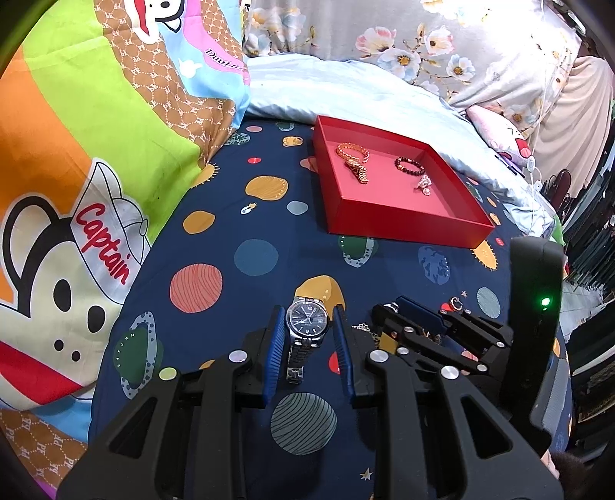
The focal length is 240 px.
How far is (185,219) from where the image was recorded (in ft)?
0.745

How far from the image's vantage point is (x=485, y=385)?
0.271ft

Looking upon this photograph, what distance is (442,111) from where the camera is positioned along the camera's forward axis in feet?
2.948

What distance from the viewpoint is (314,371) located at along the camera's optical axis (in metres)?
0.161

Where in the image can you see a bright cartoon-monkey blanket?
(96, 154)

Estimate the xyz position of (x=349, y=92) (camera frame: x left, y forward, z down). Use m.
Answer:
(-0.124, 0.576, -0.461)

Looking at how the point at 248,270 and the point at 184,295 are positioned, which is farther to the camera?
the point at 248,270

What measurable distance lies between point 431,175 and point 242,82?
415 mm

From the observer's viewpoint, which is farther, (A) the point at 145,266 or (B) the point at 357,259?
(B) the point at 357,259

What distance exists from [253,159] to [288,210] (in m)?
0.120

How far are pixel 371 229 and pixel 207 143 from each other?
0.258m

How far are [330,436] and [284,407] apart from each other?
0.134 feet

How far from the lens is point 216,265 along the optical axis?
7.91 inches

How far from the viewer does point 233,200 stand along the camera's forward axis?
0.845ft

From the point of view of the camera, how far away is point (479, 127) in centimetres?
86.0

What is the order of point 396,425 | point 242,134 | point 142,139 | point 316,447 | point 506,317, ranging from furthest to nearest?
point 242,134
point 506,317
point 142,139
point 316,447
point 396,425

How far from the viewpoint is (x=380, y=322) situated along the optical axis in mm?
186

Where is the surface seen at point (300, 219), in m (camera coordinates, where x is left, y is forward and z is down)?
(0.008, 0.256, -0.033)

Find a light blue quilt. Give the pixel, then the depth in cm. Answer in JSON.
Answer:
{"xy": [346, 89], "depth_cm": 59.9}
